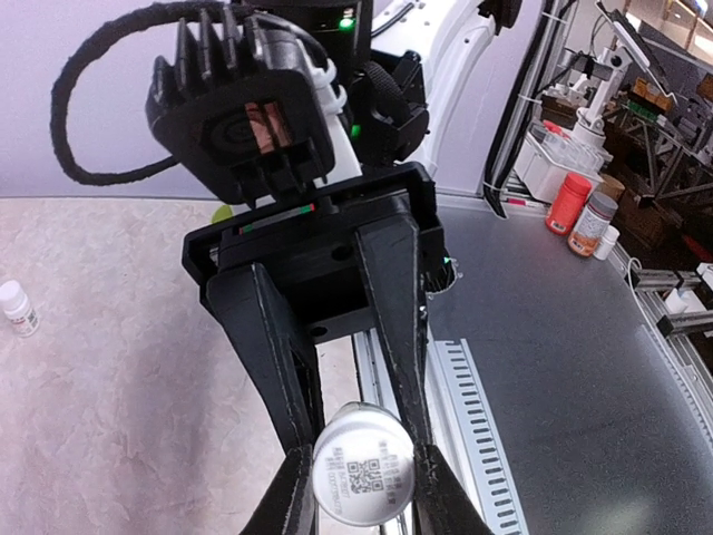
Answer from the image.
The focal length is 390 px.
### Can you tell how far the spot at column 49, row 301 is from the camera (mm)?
359

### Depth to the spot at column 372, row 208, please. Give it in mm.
131

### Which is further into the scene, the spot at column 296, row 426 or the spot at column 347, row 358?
spot at column 347, row 358

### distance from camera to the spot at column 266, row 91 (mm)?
70

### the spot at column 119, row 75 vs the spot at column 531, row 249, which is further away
spot at column 531, row 249

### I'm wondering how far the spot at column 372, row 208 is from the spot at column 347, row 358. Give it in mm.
284

